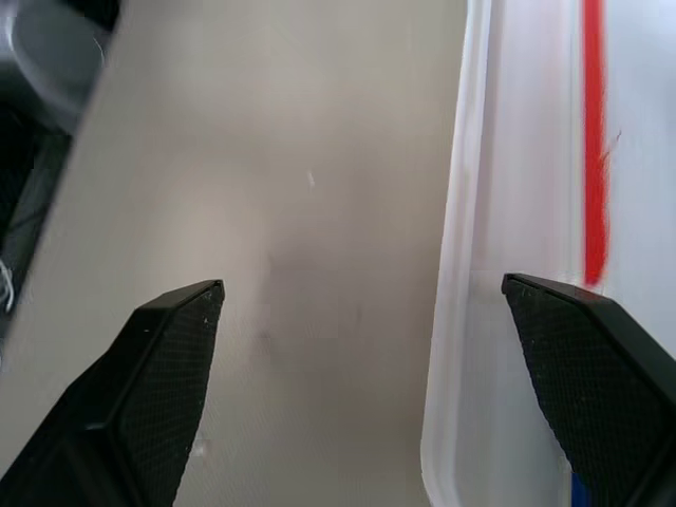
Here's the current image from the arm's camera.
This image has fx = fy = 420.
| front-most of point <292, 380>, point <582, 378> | point <582, 378> |
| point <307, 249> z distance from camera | 0.12 m |
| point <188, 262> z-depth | 0.12 m |
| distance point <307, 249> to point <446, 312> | 0.04 m |
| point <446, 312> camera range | 0.11 m |
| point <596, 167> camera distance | 0.12 m |
